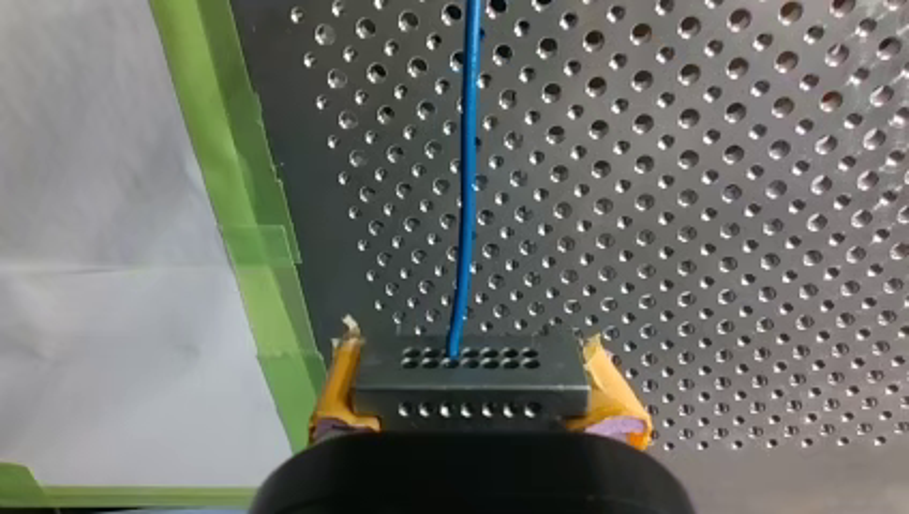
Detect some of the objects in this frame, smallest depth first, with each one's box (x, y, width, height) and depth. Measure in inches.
1. green tape: [152, 0, 172, 450], 12.8 in
2. white paper sheet: [0, 0, 289, 486], 17.0 in

